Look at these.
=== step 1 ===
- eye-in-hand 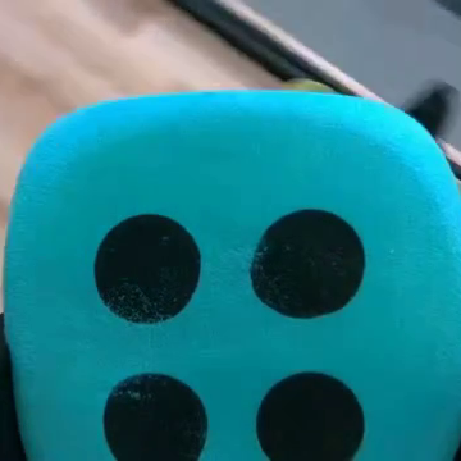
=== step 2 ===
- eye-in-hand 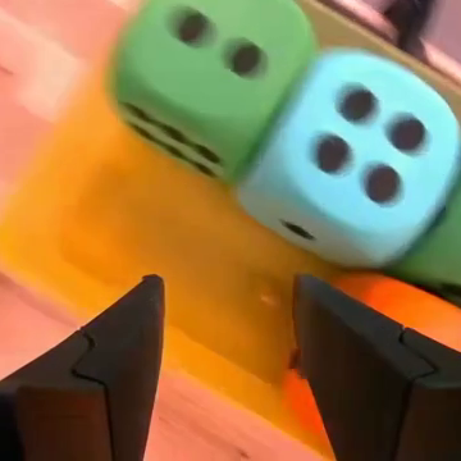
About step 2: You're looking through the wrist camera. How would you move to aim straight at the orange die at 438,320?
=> right 9.2 centimetres and down 4.3 centimetres
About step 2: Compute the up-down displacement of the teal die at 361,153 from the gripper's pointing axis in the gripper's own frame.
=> up 2.4 centimetres
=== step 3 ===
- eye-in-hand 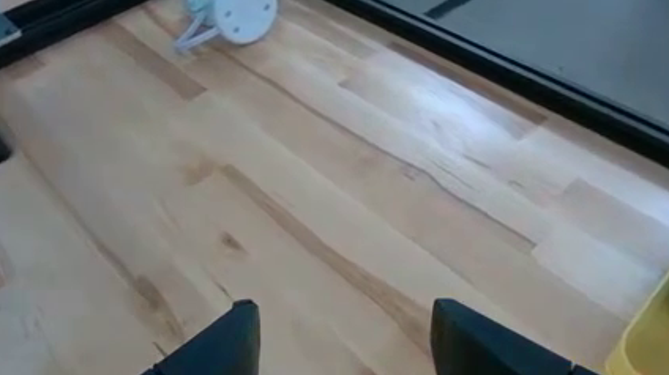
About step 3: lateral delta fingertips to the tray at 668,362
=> right 19.3 centimetres
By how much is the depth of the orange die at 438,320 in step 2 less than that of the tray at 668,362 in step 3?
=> 11.3 centimetres
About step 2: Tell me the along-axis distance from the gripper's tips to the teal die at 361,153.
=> 8.2 centimetres
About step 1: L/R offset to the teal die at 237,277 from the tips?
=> left 0.4 centimetres
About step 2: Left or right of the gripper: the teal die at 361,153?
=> right
